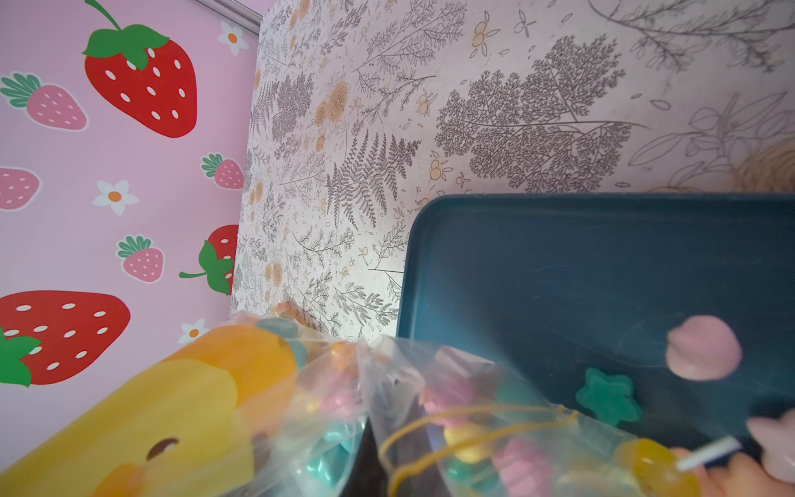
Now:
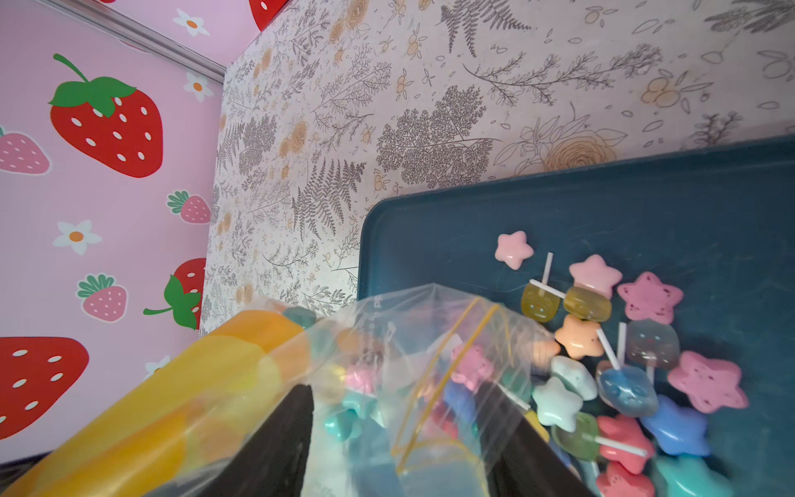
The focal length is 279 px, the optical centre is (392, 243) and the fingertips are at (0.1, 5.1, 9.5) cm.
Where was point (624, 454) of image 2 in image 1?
out of view
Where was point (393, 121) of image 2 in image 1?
[463, 87]
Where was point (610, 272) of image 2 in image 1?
out of view
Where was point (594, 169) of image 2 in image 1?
out of view
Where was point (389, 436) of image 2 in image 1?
out of view
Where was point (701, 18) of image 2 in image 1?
out of view
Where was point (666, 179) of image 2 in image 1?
out of view
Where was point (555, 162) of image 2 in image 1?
[764, 175]
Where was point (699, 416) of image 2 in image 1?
out of view
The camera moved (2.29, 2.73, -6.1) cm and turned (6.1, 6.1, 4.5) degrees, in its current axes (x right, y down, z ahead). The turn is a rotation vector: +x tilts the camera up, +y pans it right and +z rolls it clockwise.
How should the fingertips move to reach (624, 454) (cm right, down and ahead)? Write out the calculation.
Same point in image 1: out of view, so can't triangulate
Estimated depth ≈ 13.4 cm
Right of the camera ≈ 11.2 cm
Down from the camera ≈ 9.5 cm
Offset = (right, down, depth) − fingertips = (11.2, 9.5, 13.4) − (0.1, 5.1, 9.5) = (11.1, 4.4, 3.9) cm
Between the fingers? no
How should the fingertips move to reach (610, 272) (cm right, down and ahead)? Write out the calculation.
Same point in image 1: out of view, so can't triangulate
Estimated depth ≈ 15.0 cm
Right of the camera = (x − centre x) × depth ÷ focal length = (610 − 392) × 15.0 ÷ 279 = 11.7 cm
Down from the camera = (y − centre y) × depth ÷ focal length = (272 − 243) × 15.0 ÷ 279 = 1.6 cm
Offset = (right, down, depth) − fingertips = (11.7, 1.6, 15.0) − (0.1, 5.1, 9.5) = (11.6, -3.5, 5.5) cm
Between the fingers? no
